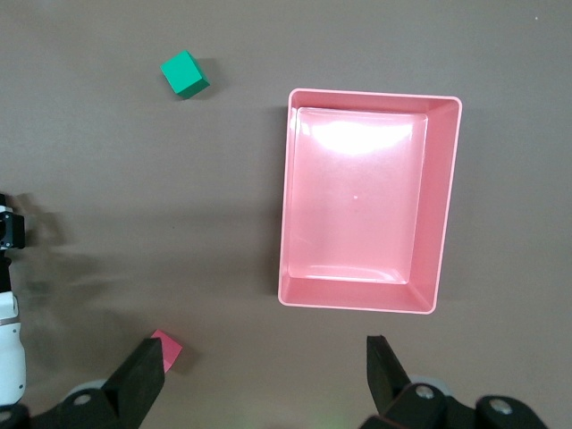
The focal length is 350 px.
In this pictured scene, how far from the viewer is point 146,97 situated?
0.58 metres

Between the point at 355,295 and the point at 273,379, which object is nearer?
the point at 355,295

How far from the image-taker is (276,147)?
592 millimetres

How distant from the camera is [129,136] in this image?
0.60 meters

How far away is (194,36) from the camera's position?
565 millimetres

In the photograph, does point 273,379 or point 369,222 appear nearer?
point 369,222

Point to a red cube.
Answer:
(165, 349)

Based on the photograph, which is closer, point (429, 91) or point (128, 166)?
point (429, 91)

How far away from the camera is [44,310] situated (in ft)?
2.17

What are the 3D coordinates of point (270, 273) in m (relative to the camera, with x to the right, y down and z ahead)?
(-0.033, 0.106, 0.631)

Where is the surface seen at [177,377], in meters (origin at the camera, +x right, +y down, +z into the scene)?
(-0.218, 0.318, 0.675)

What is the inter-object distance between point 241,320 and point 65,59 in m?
0.55

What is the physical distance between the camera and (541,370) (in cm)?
64.4

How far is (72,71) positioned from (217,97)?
0.25 meters

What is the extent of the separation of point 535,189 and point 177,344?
0.70 metres

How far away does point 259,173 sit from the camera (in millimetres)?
601

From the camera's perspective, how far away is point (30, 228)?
0.63 m

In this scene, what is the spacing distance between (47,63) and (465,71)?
0.70m

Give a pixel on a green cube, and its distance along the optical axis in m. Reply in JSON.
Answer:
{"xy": [184, 73], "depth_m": 0.530}
